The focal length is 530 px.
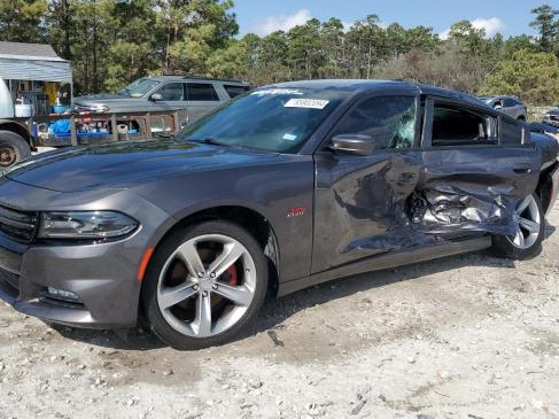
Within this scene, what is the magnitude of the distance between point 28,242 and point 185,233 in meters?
0.82

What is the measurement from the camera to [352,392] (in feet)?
9.02

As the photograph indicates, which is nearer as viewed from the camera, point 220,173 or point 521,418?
point 521,418

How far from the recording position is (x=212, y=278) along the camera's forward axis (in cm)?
304

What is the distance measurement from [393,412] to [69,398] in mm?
1602

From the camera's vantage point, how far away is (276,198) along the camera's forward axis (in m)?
3.16

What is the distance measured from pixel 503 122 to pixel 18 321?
4.21 m

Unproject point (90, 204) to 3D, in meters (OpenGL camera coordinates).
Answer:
(-0.96, 0.02, -2.69)

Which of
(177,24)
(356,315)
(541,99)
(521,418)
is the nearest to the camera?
(521,418)

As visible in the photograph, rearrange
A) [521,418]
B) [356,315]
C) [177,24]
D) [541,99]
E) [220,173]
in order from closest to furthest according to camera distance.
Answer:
1. [521,418]
2. [220,173]
3. [356,315]
4. [177,24]
5. [541,99]

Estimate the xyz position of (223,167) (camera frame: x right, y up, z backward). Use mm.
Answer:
(-329, 248, -3083)

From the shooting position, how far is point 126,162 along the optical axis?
10.2ft

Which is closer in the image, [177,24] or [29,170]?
[29,170]

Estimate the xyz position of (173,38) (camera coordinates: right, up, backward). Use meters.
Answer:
(-6.51, 10.54, -32.63)

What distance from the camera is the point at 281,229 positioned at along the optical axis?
320 centimetres

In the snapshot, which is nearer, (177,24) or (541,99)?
(177,24)

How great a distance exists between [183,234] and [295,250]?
2.50 ft

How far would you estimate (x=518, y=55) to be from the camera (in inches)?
1618

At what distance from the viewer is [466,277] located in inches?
181

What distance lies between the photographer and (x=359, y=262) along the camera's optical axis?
12.0ft

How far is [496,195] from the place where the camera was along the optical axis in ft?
14.9

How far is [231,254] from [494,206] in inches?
101

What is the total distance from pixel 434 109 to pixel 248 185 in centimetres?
193
